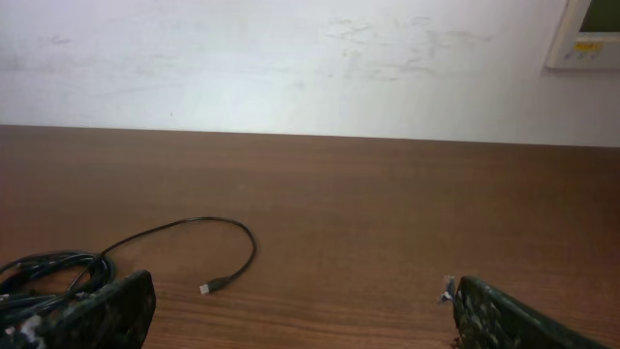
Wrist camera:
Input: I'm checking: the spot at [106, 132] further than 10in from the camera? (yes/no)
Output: yes
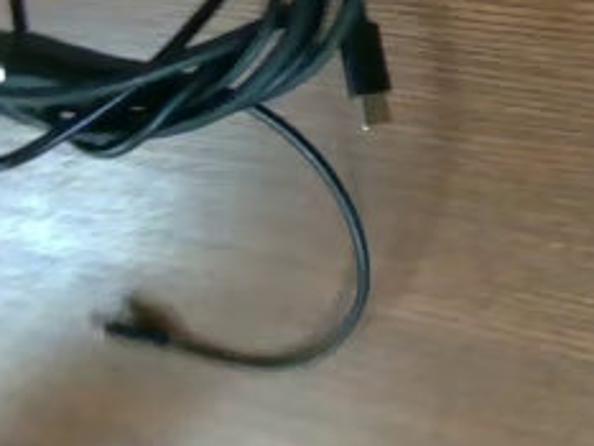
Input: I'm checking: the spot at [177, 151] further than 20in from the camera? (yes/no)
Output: no
